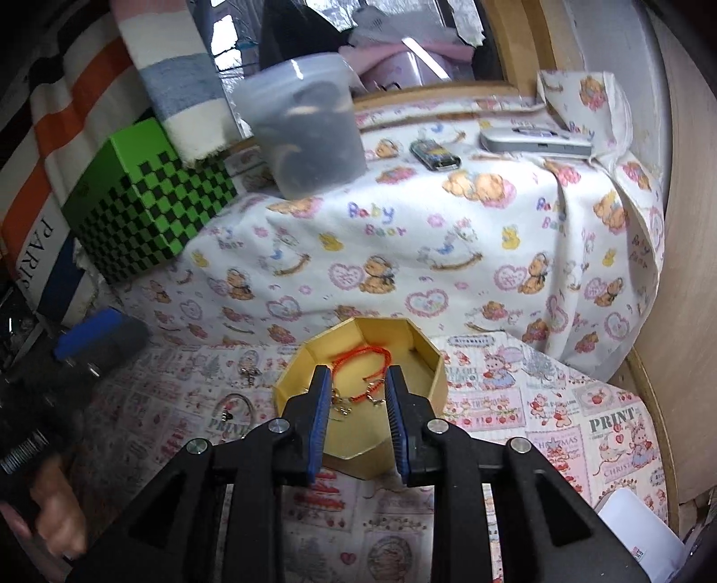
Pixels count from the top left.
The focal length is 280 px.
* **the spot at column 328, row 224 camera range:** 18.9 centimeters.
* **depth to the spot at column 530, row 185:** 14.5 centimeters.
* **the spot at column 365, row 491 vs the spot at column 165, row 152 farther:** The spot at column 165, row 152.
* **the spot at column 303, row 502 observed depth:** 15.8 centimeters.
